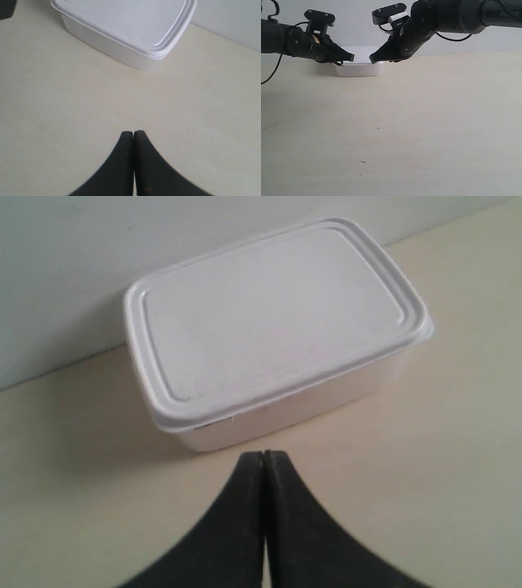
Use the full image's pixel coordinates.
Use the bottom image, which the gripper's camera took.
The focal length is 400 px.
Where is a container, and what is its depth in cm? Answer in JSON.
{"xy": [277, 318], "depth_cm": 25.6}
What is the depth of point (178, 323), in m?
0.260
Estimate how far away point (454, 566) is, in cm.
22.9
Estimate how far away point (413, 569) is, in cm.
23.0
